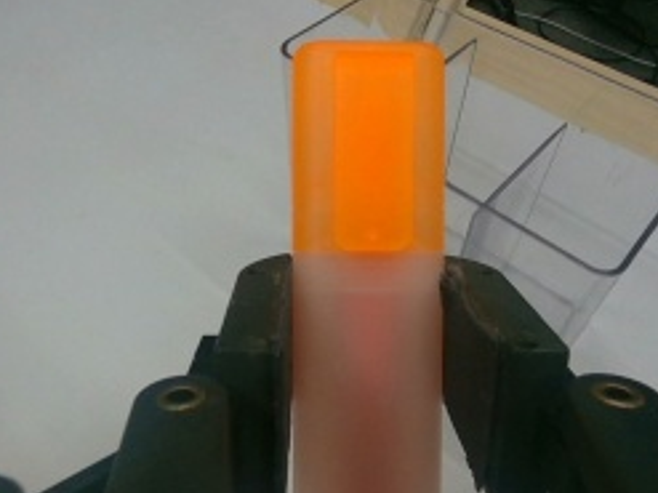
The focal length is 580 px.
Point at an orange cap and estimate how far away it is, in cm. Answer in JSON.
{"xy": [368, 174], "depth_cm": 8.3}
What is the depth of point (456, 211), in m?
0.179
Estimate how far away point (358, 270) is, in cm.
8.4
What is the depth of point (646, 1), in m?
1.477
